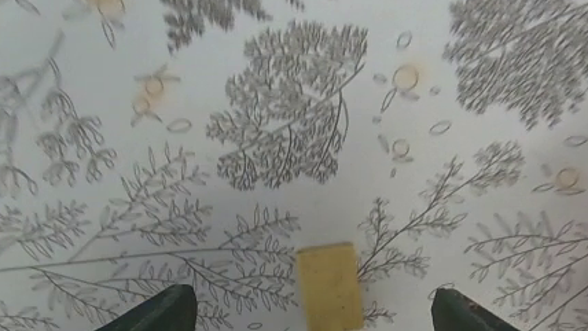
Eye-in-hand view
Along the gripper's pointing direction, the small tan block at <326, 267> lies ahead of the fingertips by 3.7 centimeters.
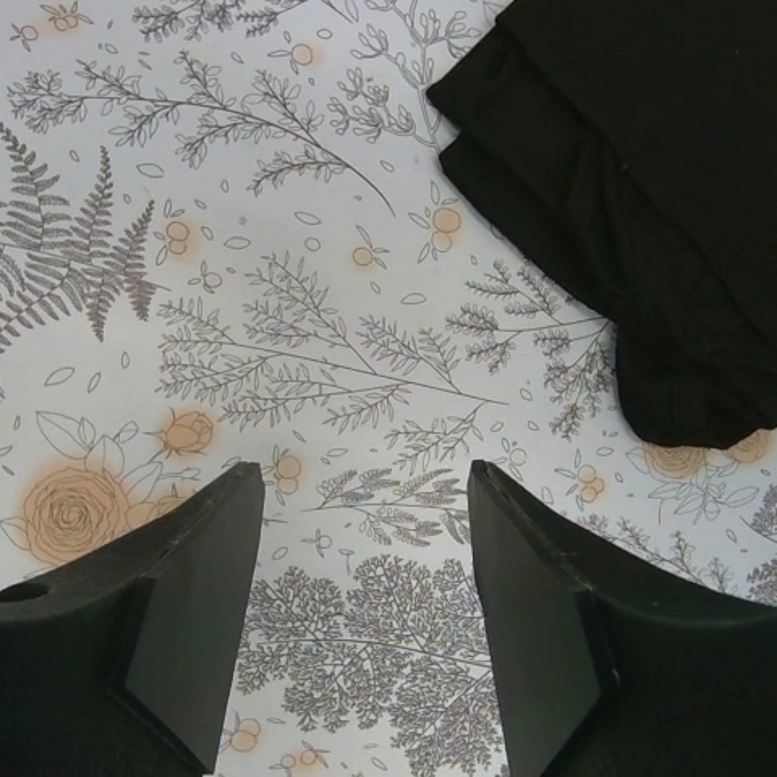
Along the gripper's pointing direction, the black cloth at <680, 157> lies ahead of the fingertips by 18.6 centimeters.
